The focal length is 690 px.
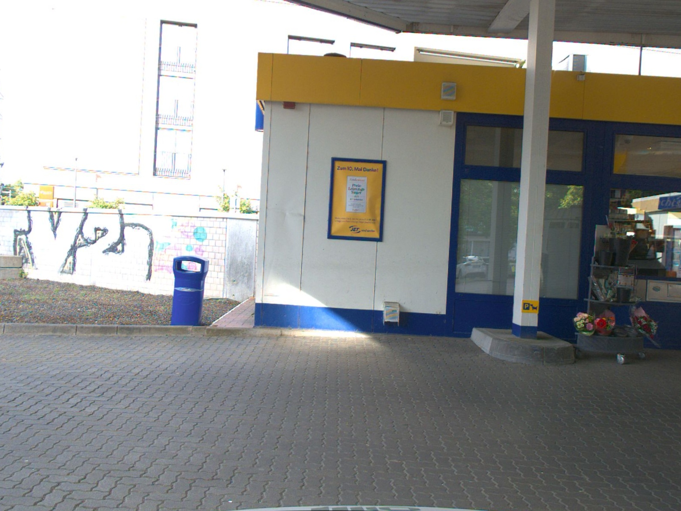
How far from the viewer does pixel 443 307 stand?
30.5 ft

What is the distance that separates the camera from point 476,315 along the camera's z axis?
933 centimetres

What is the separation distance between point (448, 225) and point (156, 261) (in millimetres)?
8212

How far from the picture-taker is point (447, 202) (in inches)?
366

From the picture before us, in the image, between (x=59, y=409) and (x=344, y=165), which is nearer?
(x=59, y=409)

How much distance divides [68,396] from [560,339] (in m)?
6.21

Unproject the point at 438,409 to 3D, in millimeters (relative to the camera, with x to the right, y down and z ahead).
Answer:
(859, 1282, 6052)

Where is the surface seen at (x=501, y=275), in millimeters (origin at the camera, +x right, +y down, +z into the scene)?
(2187, 257, 9387)

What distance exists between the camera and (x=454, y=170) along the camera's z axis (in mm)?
9277

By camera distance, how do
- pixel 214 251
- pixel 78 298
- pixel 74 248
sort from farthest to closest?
pixel 74 248, pixel 214 251, pixel 78 298

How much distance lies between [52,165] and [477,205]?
3371 cm

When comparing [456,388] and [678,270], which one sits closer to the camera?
[456,388]

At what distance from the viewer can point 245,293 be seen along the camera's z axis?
14.1 meters

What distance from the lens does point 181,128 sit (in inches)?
1550

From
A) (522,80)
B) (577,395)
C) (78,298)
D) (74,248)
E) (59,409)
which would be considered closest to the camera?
(59,409)

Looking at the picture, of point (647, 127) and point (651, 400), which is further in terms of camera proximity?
point (647, 127)

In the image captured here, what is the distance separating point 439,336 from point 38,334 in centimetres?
538

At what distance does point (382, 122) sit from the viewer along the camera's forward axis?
30.2 ft

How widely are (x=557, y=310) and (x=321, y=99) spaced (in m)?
4.16

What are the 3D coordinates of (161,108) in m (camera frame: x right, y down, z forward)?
(-10.25, -8.02, 39.17)

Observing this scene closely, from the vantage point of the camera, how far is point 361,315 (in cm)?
928

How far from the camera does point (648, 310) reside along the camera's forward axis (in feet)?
28.1

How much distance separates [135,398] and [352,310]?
3813 millimetres
